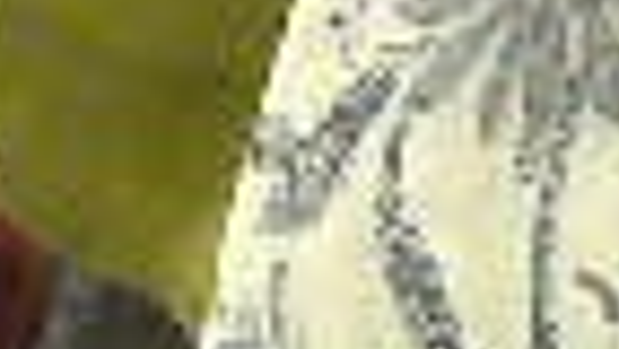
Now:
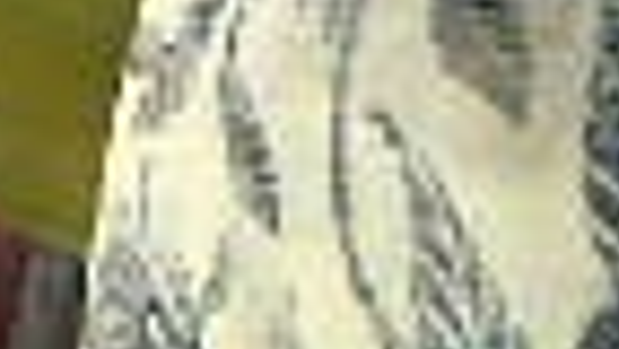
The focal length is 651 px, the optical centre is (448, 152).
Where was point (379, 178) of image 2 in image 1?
[591, 347]
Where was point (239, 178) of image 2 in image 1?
[405, 312]
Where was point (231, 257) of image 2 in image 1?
out of view
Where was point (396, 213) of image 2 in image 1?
out of view
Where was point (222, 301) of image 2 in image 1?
out of view
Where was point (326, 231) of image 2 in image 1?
out of view
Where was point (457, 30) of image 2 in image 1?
out of view
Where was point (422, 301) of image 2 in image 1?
out of view
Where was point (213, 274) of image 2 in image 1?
out of view
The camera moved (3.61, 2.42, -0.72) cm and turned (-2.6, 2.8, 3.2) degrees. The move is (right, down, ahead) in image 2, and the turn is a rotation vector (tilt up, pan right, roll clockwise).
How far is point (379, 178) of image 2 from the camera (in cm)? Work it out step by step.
Match in image 1: (591, 347)
Lens distortion: too large to triangulate
Depth by eye ≈ 12.5 cm
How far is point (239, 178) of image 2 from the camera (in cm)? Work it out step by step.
Match in image 1: (405, 312)
Lens distortion: small
With the camera's turn undone = (405, 312) rotated by (2.6, -2.8, -3.2) degrees = (382, 285)
Shift in x = 382 - 239 = 143 px
Pixels from centre = 382 - 448 = -66 px
Depth = (focal length × move right - pixels from centre × move ahead) / shift = (651 × 3.61 - (-66) × (-0.72)) / 143 = (2350.11 - 47.52) / 143 = 2302.59 / 143 = 16.1 cm
